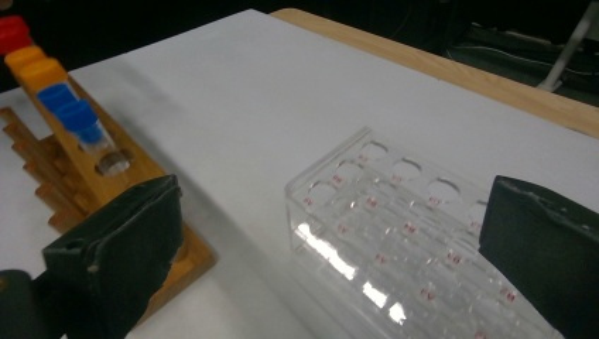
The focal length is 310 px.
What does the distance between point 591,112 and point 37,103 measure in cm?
55.7

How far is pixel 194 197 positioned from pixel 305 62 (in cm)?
25.9

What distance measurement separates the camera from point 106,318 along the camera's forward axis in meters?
0.06

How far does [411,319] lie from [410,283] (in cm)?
5.6

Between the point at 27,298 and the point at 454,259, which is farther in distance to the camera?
the point at 454,259

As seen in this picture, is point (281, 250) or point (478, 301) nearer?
point (478, 301)

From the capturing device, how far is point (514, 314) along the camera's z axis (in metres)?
0.13

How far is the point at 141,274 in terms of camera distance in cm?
6.6

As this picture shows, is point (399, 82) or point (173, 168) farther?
point (399, 82)

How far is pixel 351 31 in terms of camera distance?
550 mm

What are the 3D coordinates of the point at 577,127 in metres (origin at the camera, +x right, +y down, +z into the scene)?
(0.309, -0.046, 0.339)

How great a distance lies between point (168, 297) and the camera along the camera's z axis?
20.5 cm

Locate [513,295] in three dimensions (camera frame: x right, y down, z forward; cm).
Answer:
(9.2, 5.5, 13.1)

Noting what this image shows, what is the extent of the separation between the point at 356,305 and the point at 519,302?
95mm

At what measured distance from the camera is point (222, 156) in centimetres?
30.8

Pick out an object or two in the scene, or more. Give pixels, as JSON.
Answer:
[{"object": "clear plastic rack", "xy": [396, 233]}]

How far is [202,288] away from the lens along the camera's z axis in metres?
0.21

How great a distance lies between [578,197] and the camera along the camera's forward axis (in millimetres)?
249
